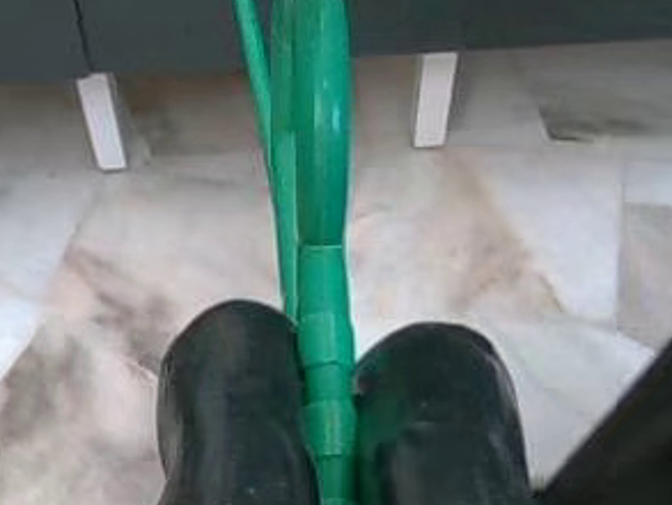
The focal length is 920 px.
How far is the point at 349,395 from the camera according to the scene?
0.291ft

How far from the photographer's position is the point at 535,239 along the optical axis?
1047 millimetres

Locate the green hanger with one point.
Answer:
(310, 102)

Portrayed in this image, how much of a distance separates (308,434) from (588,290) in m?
0.955

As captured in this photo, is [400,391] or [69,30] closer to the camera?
[400,391]

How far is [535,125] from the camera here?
117.3 centimetres

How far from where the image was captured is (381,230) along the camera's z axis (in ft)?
3.450

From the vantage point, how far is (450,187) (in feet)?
3.609

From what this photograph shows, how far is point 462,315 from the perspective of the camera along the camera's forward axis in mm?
976

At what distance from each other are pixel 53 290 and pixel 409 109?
1.627 feet

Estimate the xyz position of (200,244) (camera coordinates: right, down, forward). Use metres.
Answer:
(-0.155, -0.007, 1.039)

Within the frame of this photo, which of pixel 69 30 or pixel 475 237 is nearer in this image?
pixel 69 30

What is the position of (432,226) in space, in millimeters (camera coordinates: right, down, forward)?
(105, -27, 1058)

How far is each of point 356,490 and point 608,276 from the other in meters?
0.977

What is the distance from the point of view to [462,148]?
45.06 inches

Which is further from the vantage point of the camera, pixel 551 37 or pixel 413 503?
pixel 551 37

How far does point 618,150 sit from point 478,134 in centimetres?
16.4

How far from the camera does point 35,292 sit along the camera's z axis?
0.990 m
